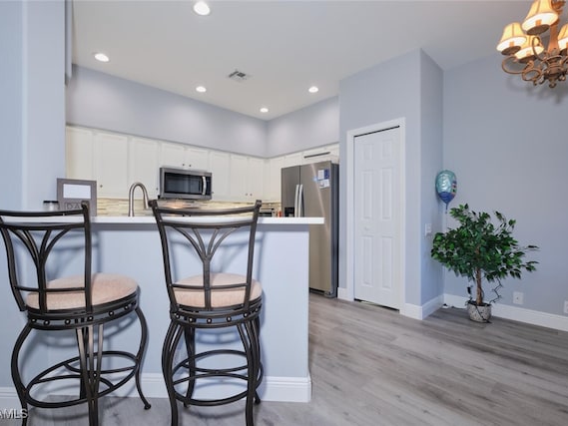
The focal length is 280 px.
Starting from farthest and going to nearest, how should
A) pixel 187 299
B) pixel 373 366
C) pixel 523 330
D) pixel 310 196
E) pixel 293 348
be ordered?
pixel 310 196
pixel 523 330
pixel 373 366
pixel 293 348
pixel 187 299

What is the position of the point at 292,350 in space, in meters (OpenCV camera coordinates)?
(0.05, 0.80, 1.66)

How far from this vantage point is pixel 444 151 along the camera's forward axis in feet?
11.6

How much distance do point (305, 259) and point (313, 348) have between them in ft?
3.50

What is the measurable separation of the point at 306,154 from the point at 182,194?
7.04 ft

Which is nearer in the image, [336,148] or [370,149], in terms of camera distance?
[370,149]

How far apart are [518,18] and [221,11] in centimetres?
269

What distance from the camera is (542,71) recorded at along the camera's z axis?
2360 mm

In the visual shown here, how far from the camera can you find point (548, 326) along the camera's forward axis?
2.83 metres

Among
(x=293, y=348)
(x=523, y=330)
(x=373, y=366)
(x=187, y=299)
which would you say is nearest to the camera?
(x=187, y=299)

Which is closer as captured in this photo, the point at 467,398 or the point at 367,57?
the point at 467,398

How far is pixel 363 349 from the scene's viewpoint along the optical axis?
91.6 inches

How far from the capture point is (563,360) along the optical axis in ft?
7.18

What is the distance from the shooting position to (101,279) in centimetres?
138

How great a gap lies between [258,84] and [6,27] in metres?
2.83

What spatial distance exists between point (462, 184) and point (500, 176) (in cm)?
36

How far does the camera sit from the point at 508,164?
3112mm

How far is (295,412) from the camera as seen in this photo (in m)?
1.56

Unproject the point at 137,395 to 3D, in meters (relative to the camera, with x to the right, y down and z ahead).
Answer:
(-0.87, 1.08, 1.67)

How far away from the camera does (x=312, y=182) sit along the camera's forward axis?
402 centimetres

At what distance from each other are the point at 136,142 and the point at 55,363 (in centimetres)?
312

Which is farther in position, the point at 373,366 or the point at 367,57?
the point at 367,57

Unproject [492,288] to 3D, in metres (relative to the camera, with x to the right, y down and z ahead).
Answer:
(2.30, 0.84, 3.19)
